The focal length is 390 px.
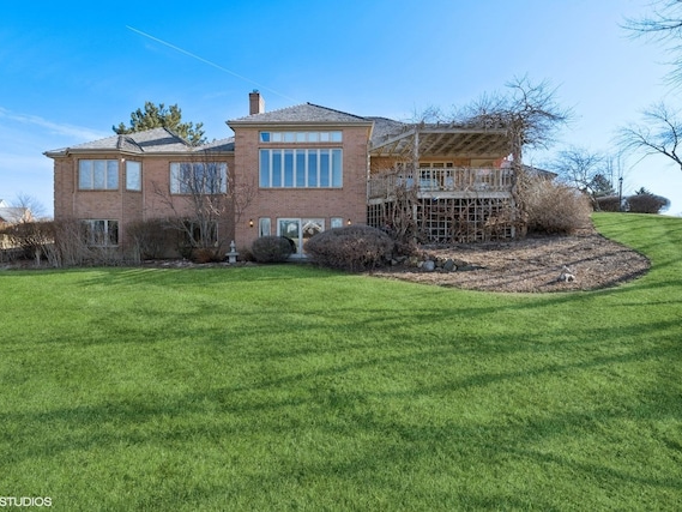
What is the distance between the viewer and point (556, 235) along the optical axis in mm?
13933

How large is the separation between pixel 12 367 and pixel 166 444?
308cm

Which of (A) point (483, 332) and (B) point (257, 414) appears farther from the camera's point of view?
(A) point (483, 332)

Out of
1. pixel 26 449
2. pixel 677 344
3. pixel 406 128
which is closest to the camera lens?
pixel 26 449

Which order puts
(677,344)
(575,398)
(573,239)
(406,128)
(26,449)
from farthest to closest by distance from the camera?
(406,128)
(573,239)
(677,344)
(575,398)
(26,449)

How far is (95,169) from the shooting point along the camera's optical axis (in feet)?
58.8

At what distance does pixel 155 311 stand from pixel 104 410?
3458 millimetres

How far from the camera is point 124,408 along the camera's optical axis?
4080mm

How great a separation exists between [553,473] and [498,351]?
218 cm

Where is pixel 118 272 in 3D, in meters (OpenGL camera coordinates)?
(-6.98, -0.52, -11.98)

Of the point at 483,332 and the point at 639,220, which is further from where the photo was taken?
the point at 639,220

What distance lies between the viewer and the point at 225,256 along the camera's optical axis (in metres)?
15.9

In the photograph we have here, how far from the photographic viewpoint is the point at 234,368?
4.94 meters

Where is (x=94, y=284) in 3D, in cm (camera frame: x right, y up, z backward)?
(-640, -74, -991)

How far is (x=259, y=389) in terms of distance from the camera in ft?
14.6

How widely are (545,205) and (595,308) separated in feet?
27.4

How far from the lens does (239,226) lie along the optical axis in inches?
665

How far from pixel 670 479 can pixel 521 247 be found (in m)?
10.2

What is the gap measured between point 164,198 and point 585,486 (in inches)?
749

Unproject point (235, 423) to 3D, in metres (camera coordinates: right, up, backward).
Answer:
(-1.05, -1.66, -3.81)

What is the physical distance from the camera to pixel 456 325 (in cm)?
614

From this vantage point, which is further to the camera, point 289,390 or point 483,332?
point 483,332

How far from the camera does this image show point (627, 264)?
9652 millimetres
